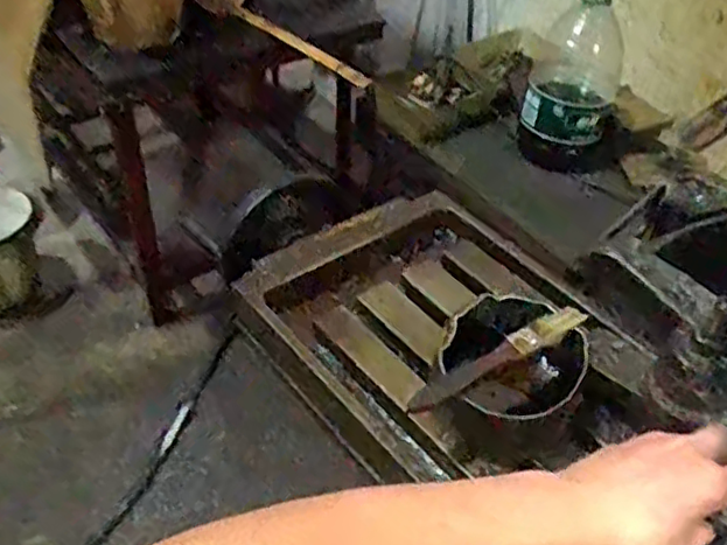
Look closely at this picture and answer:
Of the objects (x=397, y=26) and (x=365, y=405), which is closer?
(x=365, y=405)

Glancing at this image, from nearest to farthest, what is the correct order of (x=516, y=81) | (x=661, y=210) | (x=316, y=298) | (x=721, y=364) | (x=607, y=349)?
1. (x=721, y=364)
2. (x=607, y=349)
3. (x=316, y=298)
4. (x=661, y=210)
5. (x=516, y=81)

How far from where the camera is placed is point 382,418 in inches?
23.23

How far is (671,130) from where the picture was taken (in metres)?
1.571

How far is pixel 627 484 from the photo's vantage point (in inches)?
14.88

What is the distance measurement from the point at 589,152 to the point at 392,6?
1004 mm

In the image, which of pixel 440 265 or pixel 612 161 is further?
pixel 612 161

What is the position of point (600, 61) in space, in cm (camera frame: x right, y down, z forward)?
(47.1, -42.0, 146.1)

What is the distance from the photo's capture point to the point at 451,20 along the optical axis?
7.200ft

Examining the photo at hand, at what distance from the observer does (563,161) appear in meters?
1.458

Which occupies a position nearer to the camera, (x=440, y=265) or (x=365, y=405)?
(x=365, y=405)

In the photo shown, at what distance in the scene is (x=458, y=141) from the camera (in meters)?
1.506

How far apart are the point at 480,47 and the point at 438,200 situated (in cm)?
144.7

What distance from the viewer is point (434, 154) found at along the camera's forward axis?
4.889 ft

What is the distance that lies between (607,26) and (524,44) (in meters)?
0.354

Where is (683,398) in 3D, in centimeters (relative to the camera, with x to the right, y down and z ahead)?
(20.5, 8.1, 46.8)

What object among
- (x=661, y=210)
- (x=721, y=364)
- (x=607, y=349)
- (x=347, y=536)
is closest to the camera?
(x=347, y=536)

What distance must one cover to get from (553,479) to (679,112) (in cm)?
146.7

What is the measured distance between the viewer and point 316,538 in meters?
0.302

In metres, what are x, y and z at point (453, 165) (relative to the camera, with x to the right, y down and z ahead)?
(0.179, -0.213, 1.467)

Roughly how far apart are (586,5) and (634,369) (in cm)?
104.2

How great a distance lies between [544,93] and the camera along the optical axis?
4.750 ft

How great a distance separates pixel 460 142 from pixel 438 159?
6.4 centimetres
